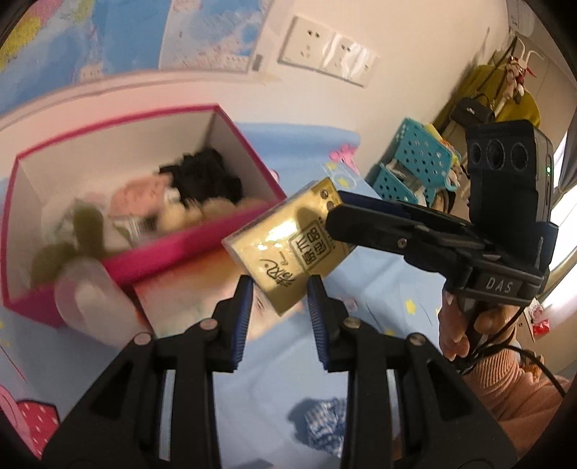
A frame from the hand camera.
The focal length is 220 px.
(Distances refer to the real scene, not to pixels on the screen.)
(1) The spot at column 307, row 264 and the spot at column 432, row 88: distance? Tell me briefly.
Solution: Estimated: 875 millimeters.
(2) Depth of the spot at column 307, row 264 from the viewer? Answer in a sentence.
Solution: The camera is 122 millimeters from the spot at column 307, row 264.
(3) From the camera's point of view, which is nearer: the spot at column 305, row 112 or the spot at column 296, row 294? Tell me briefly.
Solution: Should be the spot at column 296, row 294.
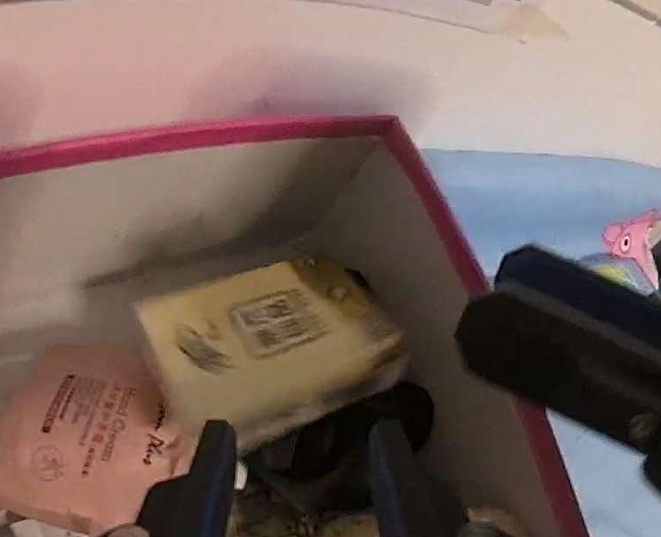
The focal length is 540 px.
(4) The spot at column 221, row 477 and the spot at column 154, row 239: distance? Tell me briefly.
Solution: Estimated: 122 millimeters.
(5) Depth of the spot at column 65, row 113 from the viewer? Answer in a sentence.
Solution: The camera is 169 millimeters from the spot at column 65, row 113.
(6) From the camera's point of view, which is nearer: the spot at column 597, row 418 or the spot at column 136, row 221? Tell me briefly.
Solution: Should be the spot at column 597, row 418.
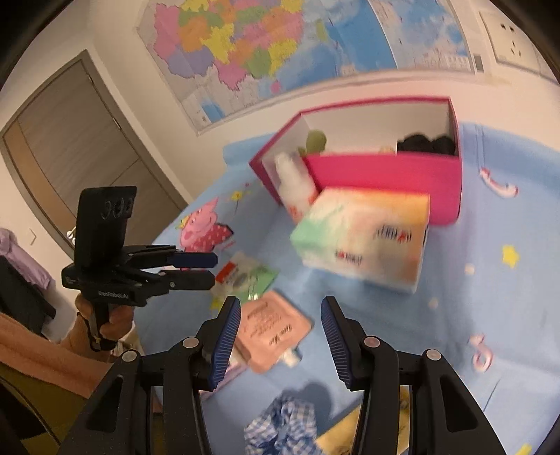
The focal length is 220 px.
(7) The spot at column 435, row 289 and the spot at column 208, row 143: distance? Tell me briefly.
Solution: Estimated: 875 millimeters.
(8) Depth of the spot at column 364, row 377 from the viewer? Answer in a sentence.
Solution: The camera is 62 millimeters from the spot at column 364, row 377.
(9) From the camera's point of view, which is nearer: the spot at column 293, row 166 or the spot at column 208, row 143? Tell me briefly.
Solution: Should be the spot at column 293, row 166.
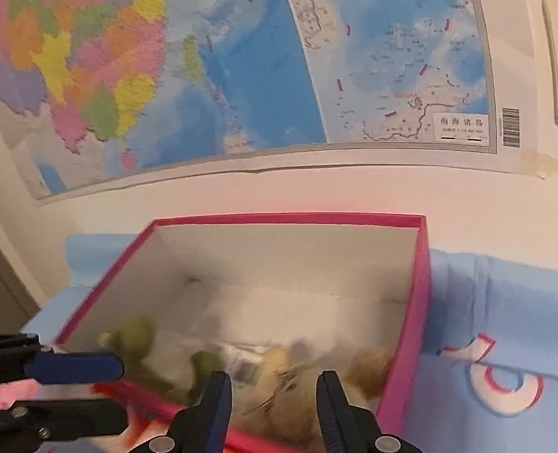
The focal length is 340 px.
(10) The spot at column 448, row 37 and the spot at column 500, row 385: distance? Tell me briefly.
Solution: Estimated: 250 millimeters.
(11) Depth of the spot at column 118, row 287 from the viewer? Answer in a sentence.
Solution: The camera is 316 millimeters from the spot at column 118, row 287.
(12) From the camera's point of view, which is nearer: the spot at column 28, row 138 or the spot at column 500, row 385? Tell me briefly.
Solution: Should be the spot at column 500, row 385.
